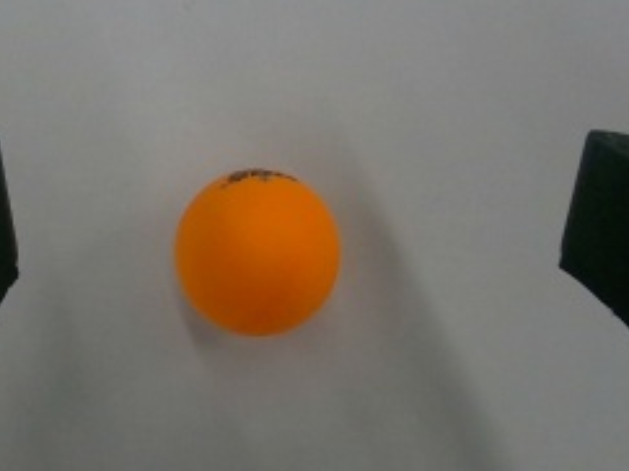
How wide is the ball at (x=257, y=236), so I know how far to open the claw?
37 mm

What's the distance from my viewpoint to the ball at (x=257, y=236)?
123 mm

